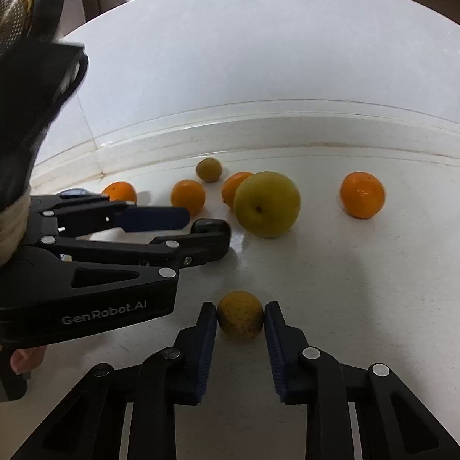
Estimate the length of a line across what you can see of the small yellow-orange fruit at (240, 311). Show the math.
True size ≈ 2.7 cm
Edge pixels: (240, 290), (240, 340)
Apparent size = 340 − 290 = 50 px
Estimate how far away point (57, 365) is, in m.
0.116
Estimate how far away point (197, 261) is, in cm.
13.1
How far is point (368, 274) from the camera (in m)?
0.144
